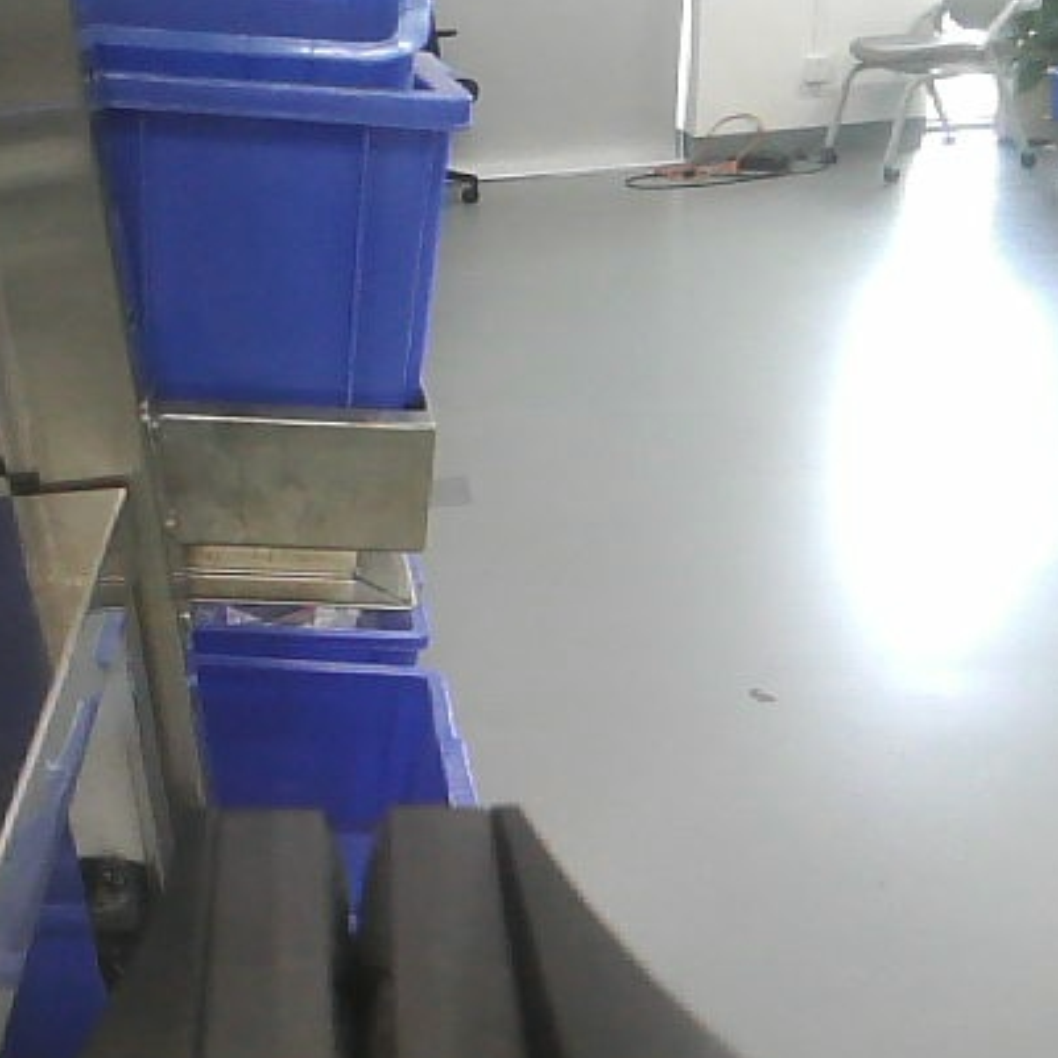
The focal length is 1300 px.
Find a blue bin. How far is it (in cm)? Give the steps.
Position in the image: (278, 204)
Opposite edges: (281, 84), (297, 403)
Span in the image = sqrt((297 - 281)^2 + (403 - 84)^2) = 319 px
Actual span ≈ 15.1 cm
Distance from the camera = focal length * actual span / span in the image = 1300 * 15.1 / 319 = 61.5 cm
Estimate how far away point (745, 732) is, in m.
1.68
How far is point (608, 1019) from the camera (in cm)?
8.4
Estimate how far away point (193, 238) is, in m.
0.62
